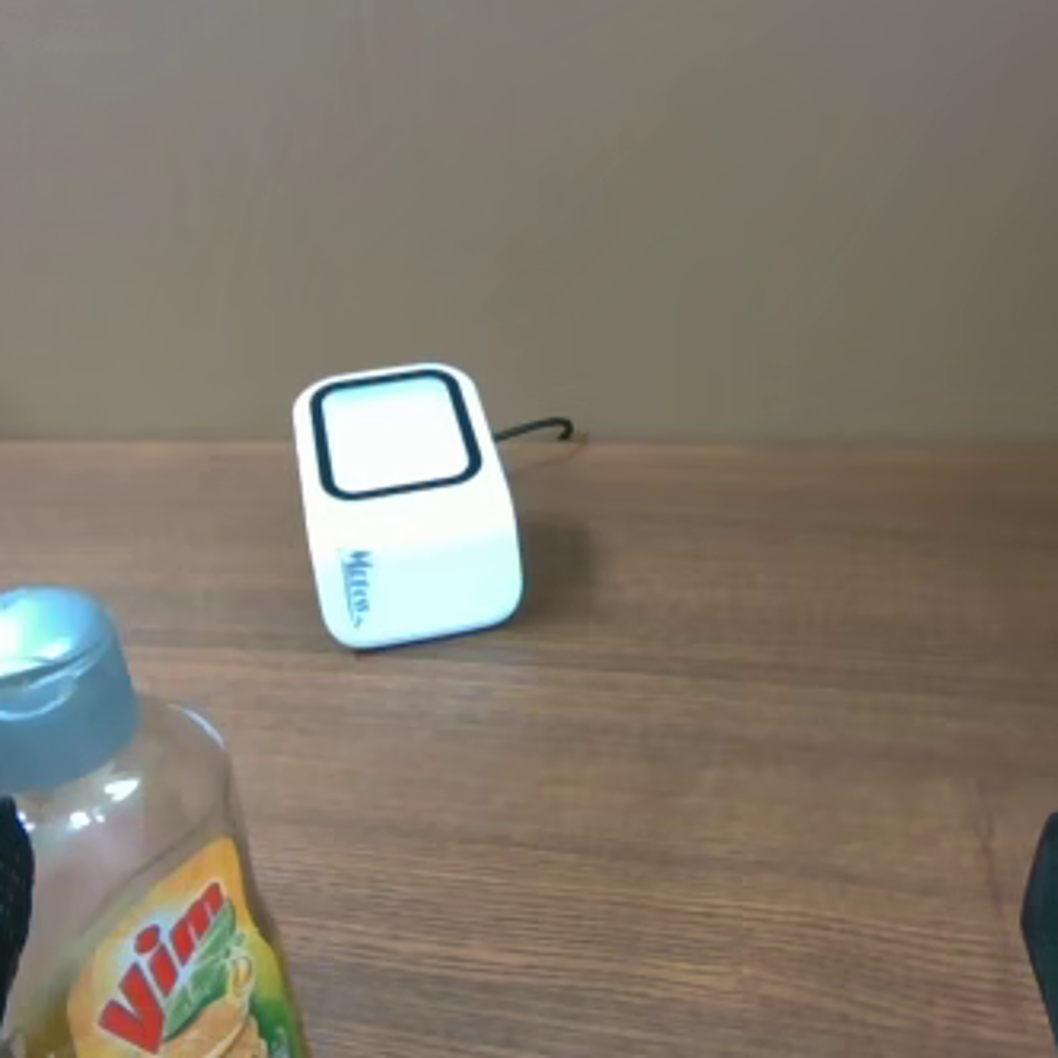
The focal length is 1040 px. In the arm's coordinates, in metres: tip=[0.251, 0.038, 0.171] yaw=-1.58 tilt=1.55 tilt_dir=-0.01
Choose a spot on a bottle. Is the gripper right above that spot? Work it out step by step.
Bottle: at (151, 976)
Spot straight below the gripper: below the image
Error right in the image ≈ -0.077 m
Error up in the image ≈ 0.061 m
Image right, in the arm's axes = (cos(yaw), sin(yaw)) = (cos(-1.58), sin(-1.58)) = (-0.009, -1.000)
Image up, in the arm's axes = (-sin(yaw), cos(yaw)) = (1.000, -0.009)
Move = error right × image right + error up × image up = -0.077 × (-0.009, -1.000) + 0.061 × (1.000, -0.009) = (0.062, 0.076) m
Target = tip + move = (0.251, 0.038) + (0.062, 0.076) = (0.313, 0.114) m
Distance to move = √(0.062² + 0.076²) = 0.098 m
Lined up (within 0.02 m)? 0.098 ≥ 0.02, so no
